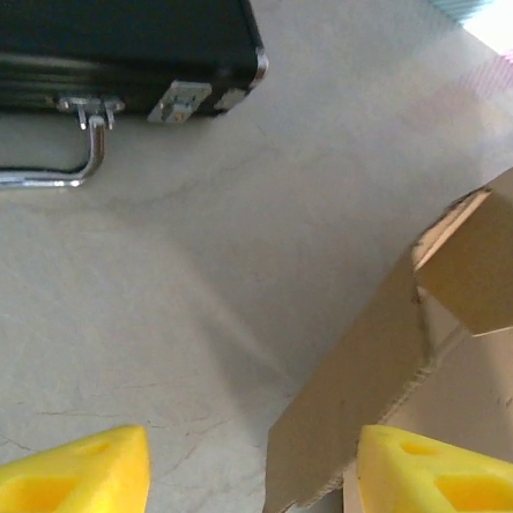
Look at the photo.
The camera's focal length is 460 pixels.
Ignoring sideways offset, the cardboard located at (x=480, y=260) is ahead of the fingertips along the approach axis by 103 millimetres.
Ignoring sideways offset, the metal latch located at (x=184, y=97) is ahead of the fingertips along the approach axis by 209 millimetres.
The left-right offset of the metal latch located at (x=184, y=97) with respect to the end effector is 38 millimetres left.
On the wrist cam picture, the metal latch located at (x=184, y=97) is away from where the fingers aim, vertically, by 52 millimetres up.
